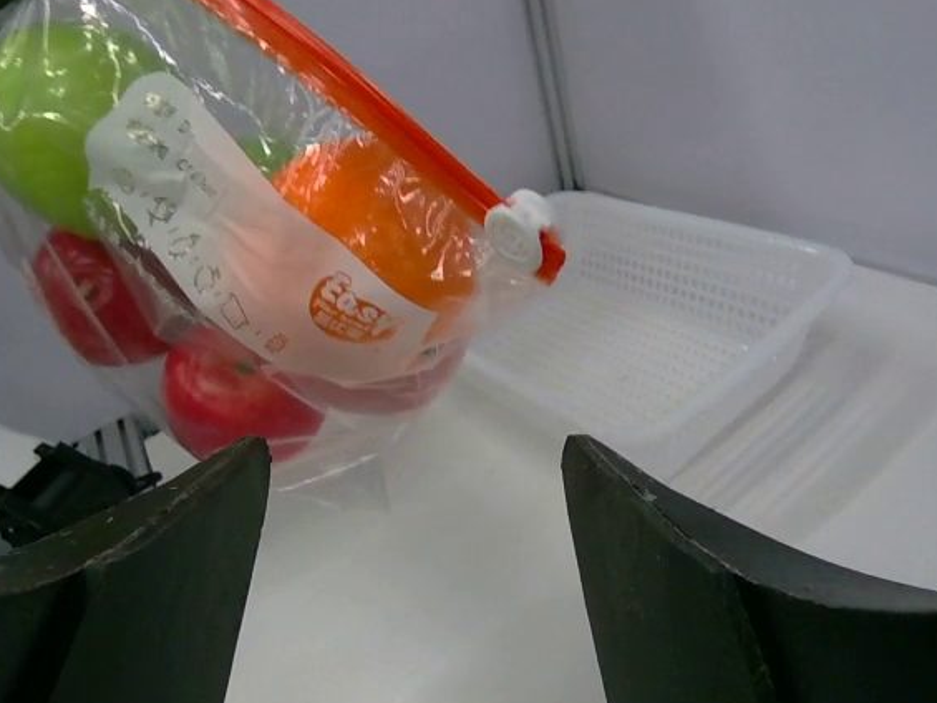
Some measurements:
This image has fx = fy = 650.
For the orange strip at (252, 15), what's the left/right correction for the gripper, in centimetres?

4.8 cm left or so.

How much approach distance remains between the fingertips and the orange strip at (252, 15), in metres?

0.119 m.

